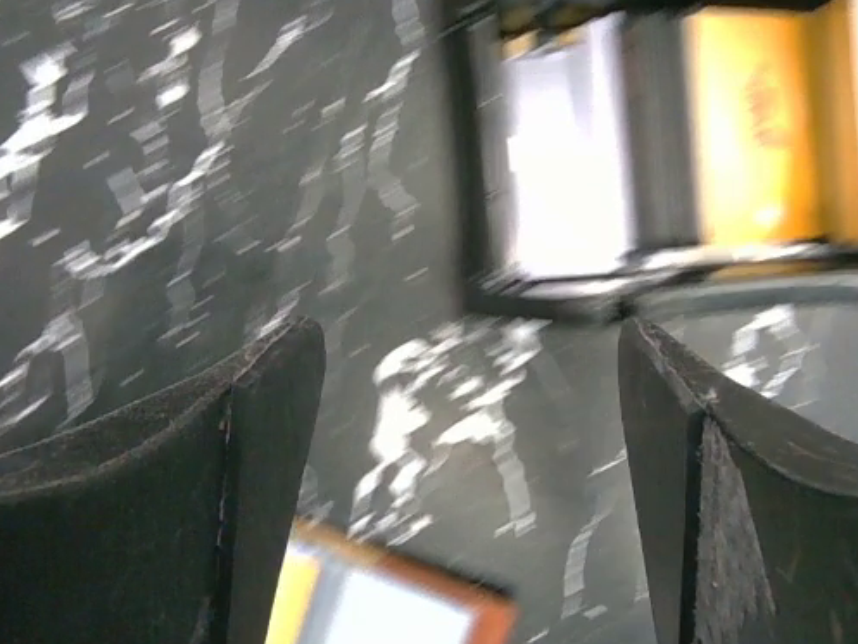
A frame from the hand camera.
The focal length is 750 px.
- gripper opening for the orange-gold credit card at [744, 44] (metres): 0.04
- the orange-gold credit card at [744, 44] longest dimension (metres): 0.09
